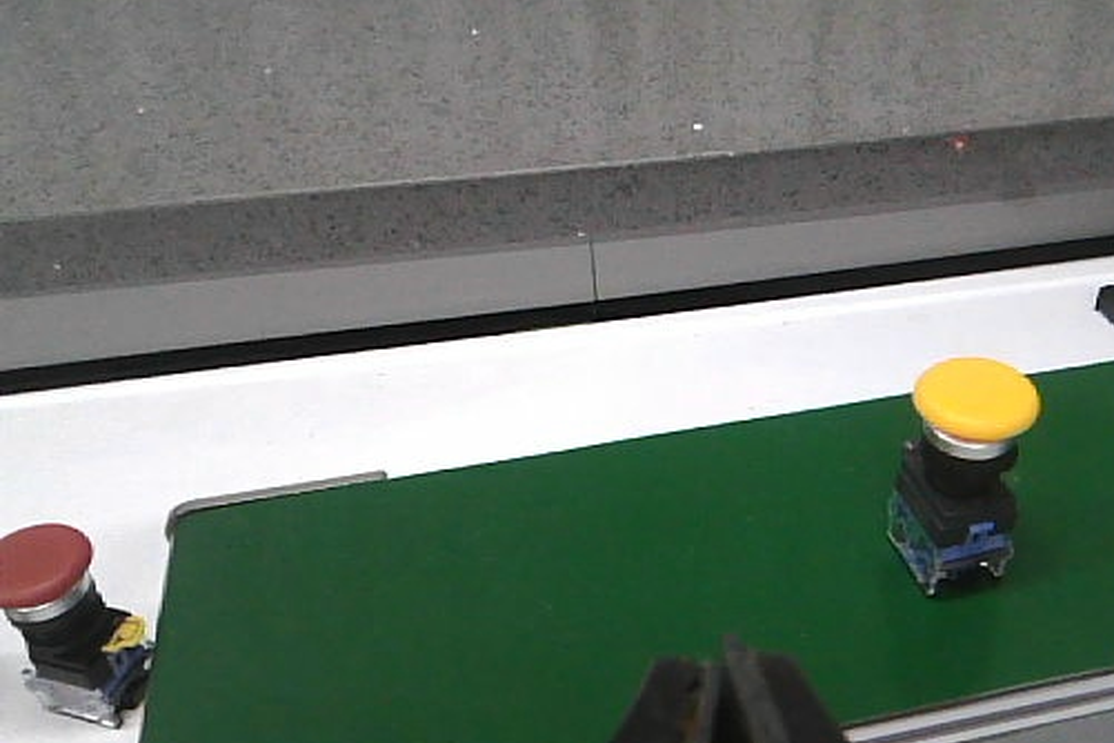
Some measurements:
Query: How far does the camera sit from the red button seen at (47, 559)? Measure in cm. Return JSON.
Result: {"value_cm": 37.9}
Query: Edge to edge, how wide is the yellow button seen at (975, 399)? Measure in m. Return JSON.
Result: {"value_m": 0.036}
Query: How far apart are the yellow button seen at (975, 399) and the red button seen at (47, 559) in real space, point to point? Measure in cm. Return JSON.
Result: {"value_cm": 31.7}
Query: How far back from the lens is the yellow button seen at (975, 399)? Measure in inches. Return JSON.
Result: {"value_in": 13.0}
